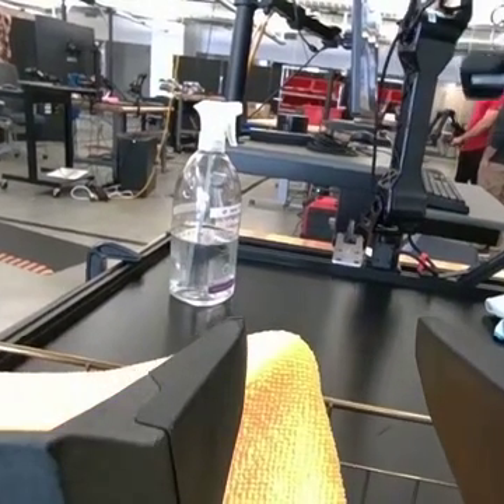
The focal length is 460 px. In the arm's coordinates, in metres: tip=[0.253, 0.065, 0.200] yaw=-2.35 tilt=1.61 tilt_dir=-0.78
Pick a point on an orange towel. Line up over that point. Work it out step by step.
Orange towel: at (282, 420)
Going straight down, the gripper lands: below the image
Error right in the image ≈ -0.009 m
Error up in the image ≈ 0.019 m
Image right, in the arm's axes = (cos(yaw), sin(yaw)) = (cos(-2.35), sin(-2.35)) = (-0.703, -0.711)
Image up, in the arm's axes = (-sin(yaw), cos(yaw)) = (0.711, -0.703)
Move = error right × image right + error up × image up = -0.009 × (-0.703, -0.711) + 0.019 × (0.711, -0.703) = (0.020, -0.007) m
Target = tip + move = (0.253, 0.065) + (0.020, -0.007) = (0.273, 0.058) m
Length of the move = √(0.020² + (-0.007)²) = 0.021 m
Lined up before moving (within 0.02 m)? 0.021 ≥ 0.02, so no
